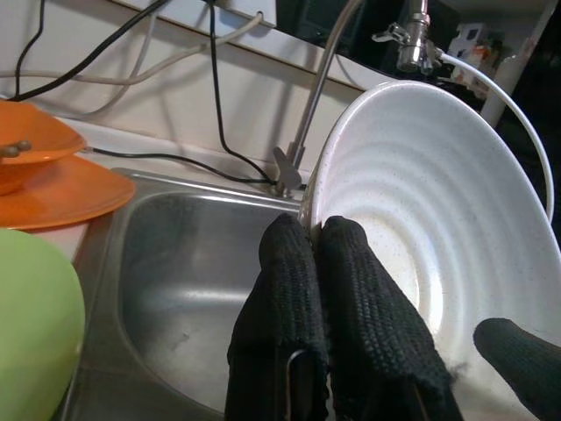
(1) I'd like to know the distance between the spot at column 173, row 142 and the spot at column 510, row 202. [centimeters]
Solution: 47.9 centimeters
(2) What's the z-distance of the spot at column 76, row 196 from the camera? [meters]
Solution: 0.351 meters
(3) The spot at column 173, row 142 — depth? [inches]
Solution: 21.7 inches
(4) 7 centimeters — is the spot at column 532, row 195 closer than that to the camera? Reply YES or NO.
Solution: NO
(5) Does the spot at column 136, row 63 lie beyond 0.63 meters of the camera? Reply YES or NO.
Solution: NO
